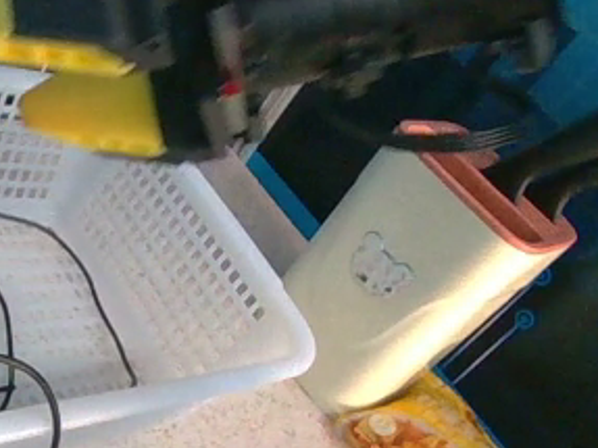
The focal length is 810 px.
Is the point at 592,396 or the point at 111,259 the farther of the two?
the point at 592,396

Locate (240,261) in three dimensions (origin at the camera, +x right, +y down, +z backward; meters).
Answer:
(-0.038, 0.024, -0.525)

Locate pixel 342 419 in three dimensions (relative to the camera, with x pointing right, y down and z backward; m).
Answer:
(0.032, 0.148, -0.619)

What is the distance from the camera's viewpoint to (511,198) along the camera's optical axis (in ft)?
1.963

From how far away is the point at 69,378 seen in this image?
48.7 cm

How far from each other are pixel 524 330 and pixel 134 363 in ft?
1.272

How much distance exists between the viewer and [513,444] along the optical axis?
30.41 inches

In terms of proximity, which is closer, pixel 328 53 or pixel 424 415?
pixel 328 53

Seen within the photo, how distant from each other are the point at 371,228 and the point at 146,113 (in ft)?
0.951

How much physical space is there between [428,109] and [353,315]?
0.291m

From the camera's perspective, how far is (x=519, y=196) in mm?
601

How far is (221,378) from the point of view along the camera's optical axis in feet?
1.362

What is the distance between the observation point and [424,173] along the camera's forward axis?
562 mm

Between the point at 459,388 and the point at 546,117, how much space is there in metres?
0.265

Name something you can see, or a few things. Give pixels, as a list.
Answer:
- white plastic lattice basket (213,369)

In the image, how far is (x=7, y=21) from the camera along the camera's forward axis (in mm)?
238

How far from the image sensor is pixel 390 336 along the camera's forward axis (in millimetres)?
594

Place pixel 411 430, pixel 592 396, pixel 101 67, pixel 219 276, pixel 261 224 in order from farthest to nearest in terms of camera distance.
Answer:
pixel 261 224, pixel 592 396, pixel 411 430, pixel 219 276, pixel 101 67
